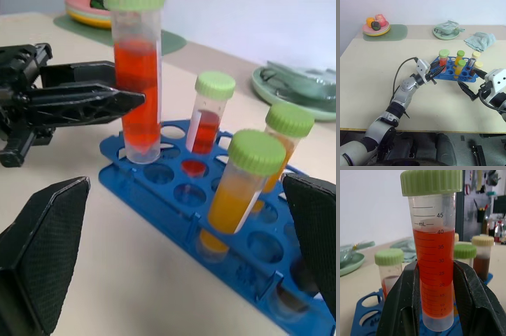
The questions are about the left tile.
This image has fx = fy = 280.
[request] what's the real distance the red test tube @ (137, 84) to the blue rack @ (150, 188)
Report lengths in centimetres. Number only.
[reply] 8.6
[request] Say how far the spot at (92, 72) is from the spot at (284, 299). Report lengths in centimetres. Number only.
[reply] 23.4
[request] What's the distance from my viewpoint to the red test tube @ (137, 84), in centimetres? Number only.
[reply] 19.8
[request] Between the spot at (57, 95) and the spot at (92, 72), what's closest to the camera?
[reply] spot at (57, 95)
